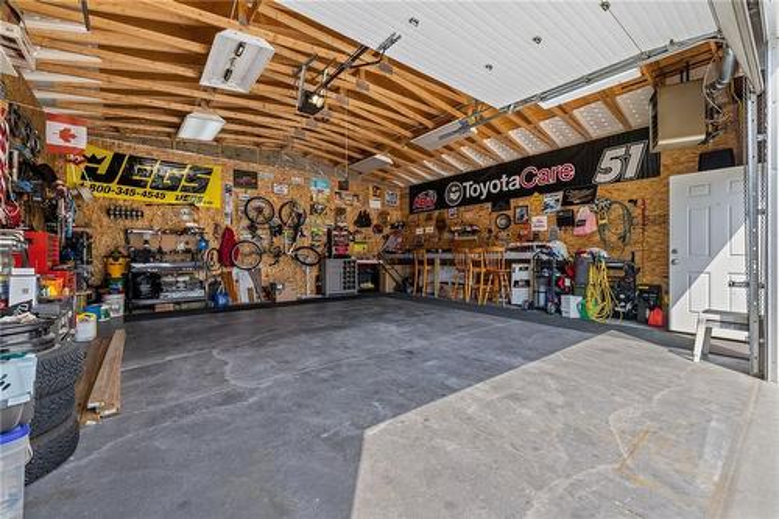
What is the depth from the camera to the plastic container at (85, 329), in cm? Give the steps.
Edge pixels: (85, 312), (85, 342)
True size across the line of sight: about 36.2 cm
Apparent size = 342 - 312 = 30 px
Focal length: about 330 px
Depth = focal length * true size / apparent size = 330 * 36.2 / 30 = 398.2 cm
